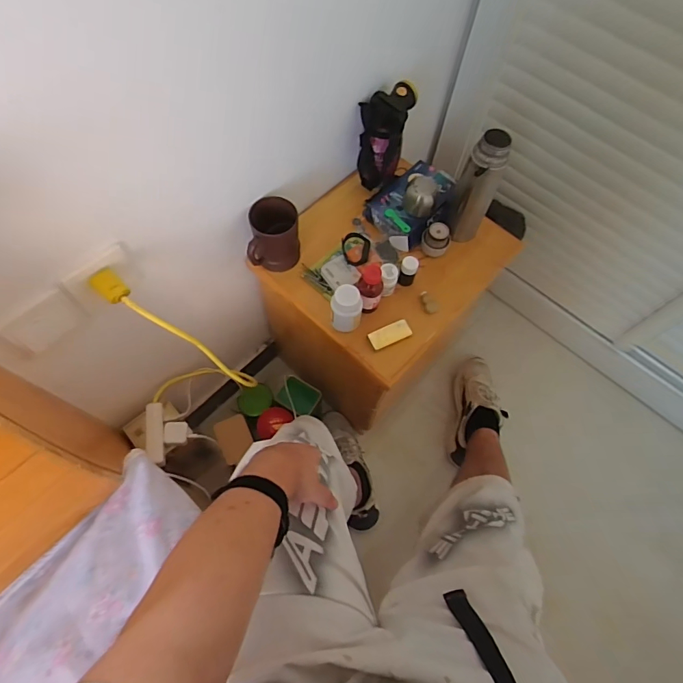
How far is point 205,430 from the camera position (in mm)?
1197

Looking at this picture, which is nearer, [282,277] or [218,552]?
[218,552]

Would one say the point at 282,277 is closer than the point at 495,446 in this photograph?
Yes

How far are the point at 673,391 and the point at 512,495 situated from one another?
0.659 meters

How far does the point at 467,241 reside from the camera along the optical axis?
919 millimetres

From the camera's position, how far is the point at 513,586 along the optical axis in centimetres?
70.4

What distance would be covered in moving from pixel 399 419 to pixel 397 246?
0.777m

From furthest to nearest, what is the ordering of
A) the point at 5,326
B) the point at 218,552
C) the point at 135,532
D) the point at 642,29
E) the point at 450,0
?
the point at 642,29, the point at 450,0, the point at 135,532, the point at 5,326, the point at 218,552

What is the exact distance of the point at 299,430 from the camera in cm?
78.1

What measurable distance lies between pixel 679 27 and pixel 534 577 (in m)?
1.042

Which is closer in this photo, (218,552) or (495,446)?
(218,552)

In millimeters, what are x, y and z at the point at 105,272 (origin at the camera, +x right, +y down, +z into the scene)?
(-308, -91, 584)

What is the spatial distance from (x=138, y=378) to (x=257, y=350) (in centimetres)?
36.1

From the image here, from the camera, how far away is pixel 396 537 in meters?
1.334

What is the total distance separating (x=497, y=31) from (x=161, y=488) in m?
1.095

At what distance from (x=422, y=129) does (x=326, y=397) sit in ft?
2.403

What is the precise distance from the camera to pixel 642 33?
0.915 meters

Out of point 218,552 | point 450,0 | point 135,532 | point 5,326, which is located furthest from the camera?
point 450,0

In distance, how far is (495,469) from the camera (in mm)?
1002

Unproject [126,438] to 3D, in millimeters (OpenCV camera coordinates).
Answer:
(-423, 191, 881)

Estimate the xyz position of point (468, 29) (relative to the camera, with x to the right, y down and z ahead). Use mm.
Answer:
(254, -623, 893)

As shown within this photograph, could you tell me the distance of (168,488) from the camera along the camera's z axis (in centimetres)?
67.2

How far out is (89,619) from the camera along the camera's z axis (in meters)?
0.607
